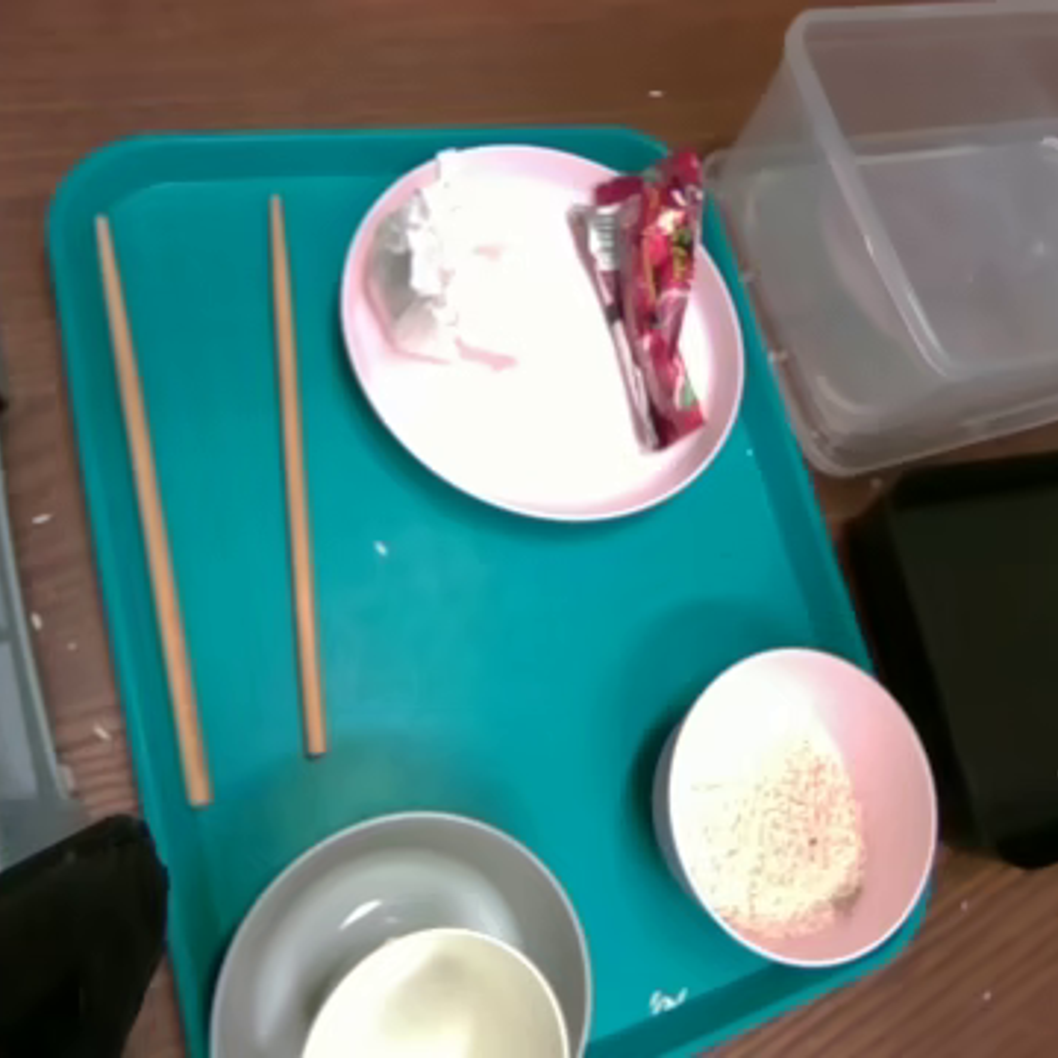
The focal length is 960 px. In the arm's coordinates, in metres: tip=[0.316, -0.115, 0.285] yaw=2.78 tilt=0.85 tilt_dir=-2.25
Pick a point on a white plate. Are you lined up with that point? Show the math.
White plate: pixel (518, 430)
Going straight down, the gripper lands at: (352, 866)
Gap right in the picture ≈ 0.055 m
Gap up in the picture ≈ 0.183 m
Picture right, in the arm's axes = (cos(yaw), sin(yaw)) = (cos(2.78), sin(2.78)) = (-0.935, 0.354)
Picture up, in the arm's axes = (-sin(yaw), cos(yaw)) = (-0.354, -0.935)
Move = gap right × picture right + gap up × picture up = 0.055 × (-0.935, 0.354) + 0.183 × (-0.354, -0.935) = (-0.116, -0.152) m
Goal = tip + move = (0.316, -0.115) + (-0.116, -0.152) = (0.200, -0.267) m
Distance to move = √((-0.116)² + (-0.152)²) = 0.191 m
Lined up (within 0.02 m)? 0.191 ≥ 0.02, so no
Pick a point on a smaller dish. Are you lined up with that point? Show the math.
Smaller dish: pixel (448, 994)
Going straight down, the gripper lands at: (352, 866)
Gap right in the picture ≈ 0.025 m
Gap up in the picture ≈ -0.034 m
Picture right, in the arm's axes = (cos(yaw), sin(yaw)) = (cos(2.78), sin(2.78)) = (-0.935, 0.354)
Picture up, in the arm's axes = (-sin(yaw), cos(yaw)) = (-0.354, -0.935)
Move = gap right × picture right + gap up × picture up = 0.025 × (-0.935, 0.354) + (-0.034) × (-0.354, -0.935) = (-0.011, 0.041) m
Goal = tip + move = (0.316, -0.115) + (-0.011, 0.041) = (0.305, -0.074) m
Distance to move = √((-0.011)² + 0.041²) = 0.042 m
Lined up (within 0.02 m)? 0.042 ≥ 0.02, so no
